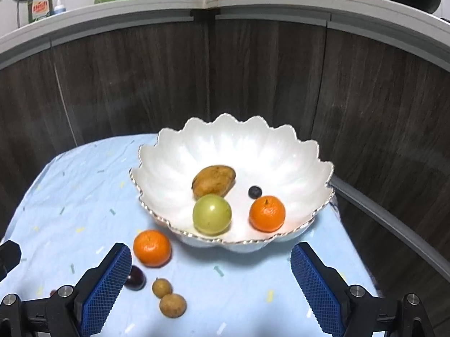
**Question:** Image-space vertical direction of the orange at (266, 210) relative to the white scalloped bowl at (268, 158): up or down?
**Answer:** Down

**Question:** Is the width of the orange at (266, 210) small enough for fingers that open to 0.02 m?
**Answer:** No

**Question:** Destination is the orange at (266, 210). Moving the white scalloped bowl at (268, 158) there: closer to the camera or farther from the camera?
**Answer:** Closer

